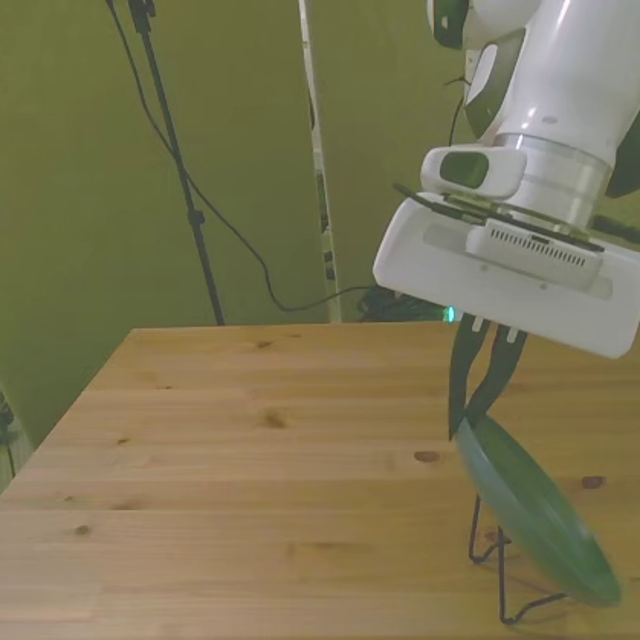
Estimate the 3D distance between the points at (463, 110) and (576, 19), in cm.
12.6
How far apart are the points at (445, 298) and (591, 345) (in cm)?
11.4
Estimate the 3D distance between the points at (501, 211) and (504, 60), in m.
0.115
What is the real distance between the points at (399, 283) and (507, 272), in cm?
7.9
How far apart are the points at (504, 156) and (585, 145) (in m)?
0.052
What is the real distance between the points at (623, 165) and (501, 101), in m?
0.122
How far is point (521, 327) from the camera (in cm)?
43.8
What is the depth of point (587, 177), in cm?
39.2
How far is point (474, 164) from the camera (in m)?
0.399
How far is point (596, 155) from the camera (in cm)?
39.0
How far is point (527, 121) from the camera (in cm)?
39.3
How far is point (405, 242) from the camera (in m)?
0.427
